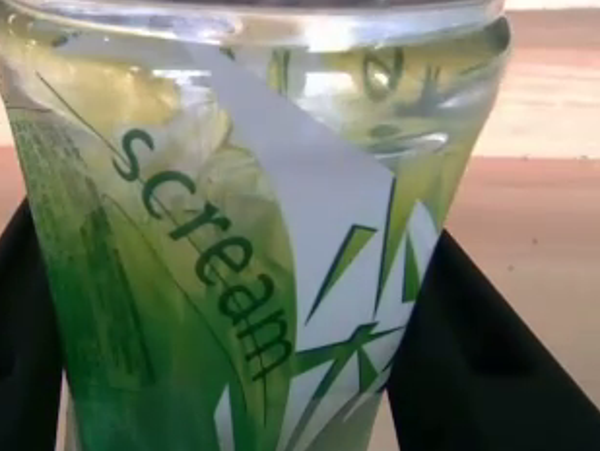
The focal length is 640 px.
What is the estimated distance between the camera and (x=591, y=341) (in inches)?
14.97

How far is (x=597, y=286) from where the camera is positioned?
41.6 cm

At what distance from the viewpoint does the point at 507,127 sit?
0.53 m

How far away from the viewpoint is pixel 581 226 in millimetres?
465

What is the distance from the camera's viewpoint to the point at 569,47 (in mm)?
492

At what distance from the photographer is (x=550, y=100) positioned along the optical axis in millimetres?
514
